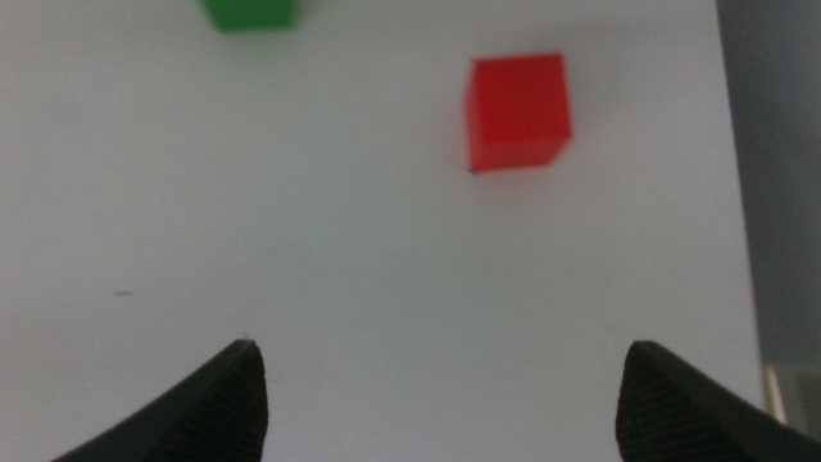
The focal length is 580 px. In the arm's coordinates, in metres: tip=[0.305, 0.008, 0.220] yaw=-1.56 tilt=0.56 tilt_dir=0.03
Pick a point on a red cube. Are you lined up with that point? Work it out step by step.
Red cube: pixel (516, 112)
Where the gripper would land: (426, 361)
Error right in the picture ≈ 0.045 m
Error up in the picture ≈ 0.130 m
Picture right, in the arm's axes = (cos(yaw), sin(yaw)) = (cos(-1.56), sin(-1.56)) = (0.011, -1.000)
Picture up, in the arm's axes = (-sin(yaw), cos(yaw)) = (1.000, 0.011)
Move = error right × picture right + error up × picture up = 0.045 × (0.011, -1.000) + 0.130 × (1.000, 0.011) = (0.130, -0.044) m
Target = tip + move = (0.305, 0.008) + (0.130, -0.044) = (0.435, -0.036) m
Distance to move = √(0.130² + (-0.044)²) = 0.137 m
Lined up (within 0.02 m)? 0.137 ≥ 0.02, so no
